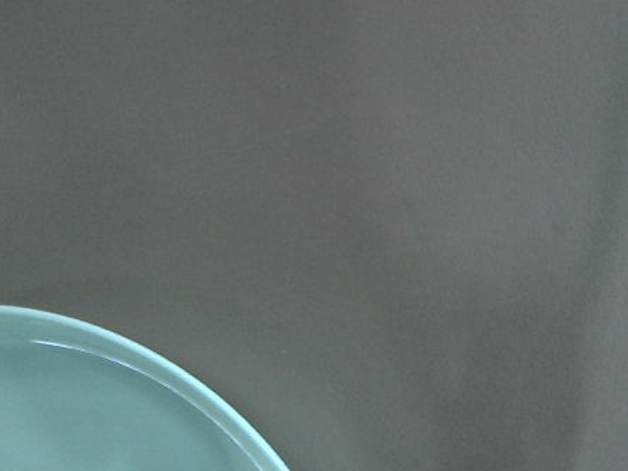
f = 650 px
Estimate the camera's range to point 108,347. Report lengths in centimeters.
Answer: 16.7
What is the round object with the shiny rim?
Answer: It looks like a plate or shallow dish.
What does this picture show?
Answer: Part of a pale teal dish with a raised rim sits in the lower left corner on a plain grey surface.
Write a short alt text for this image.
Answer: A light blue-green plate partly in view on a grey surface.
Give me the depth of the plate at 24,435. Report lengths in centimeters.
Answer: 17.5
